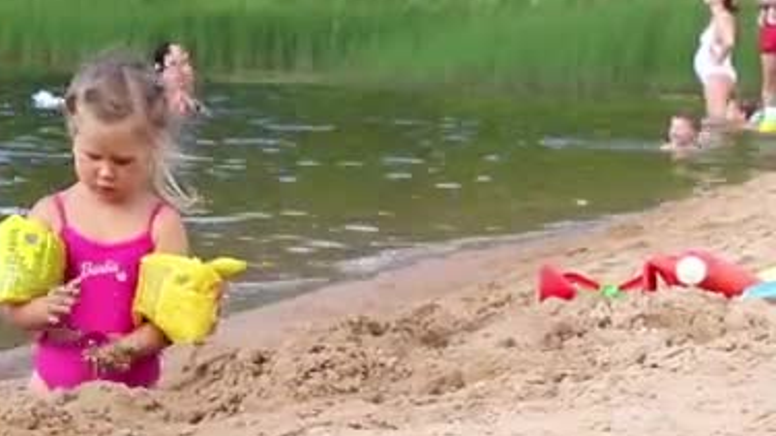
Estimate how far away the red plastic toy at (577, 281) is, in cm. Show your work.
Opposite edges: (536, 283), (642, 283)
Real span: about 33.7 cm
Span in pixels = 642 - 536 = 106 px
Focal length: about 2330 px
Depth = focal length * real span / span in pixels = 2330 * 33.7 / 106 = 740.8 cm
